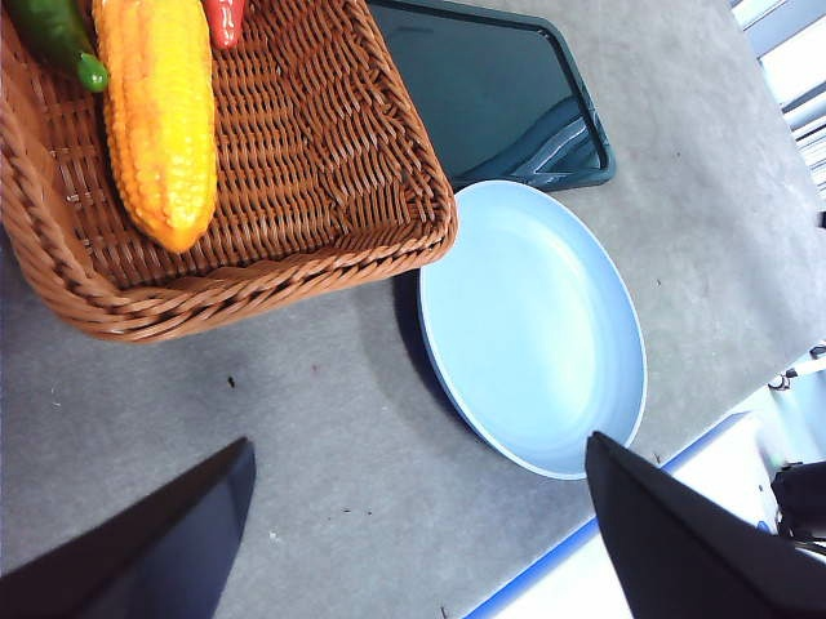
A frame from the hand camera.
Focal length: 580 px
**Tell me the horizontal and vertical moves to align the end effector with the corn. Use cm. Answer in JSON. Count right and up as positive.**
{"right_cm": -10.8, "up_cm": 6.2}

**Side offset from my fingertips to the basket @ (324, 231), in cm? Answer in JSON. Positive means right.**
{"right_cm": -5.5}

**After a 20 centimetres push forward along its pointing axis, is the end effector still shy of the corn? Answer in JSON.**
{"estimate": false}

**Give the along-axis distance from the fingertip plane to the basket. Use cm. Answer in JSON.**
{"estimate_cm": 21.1}

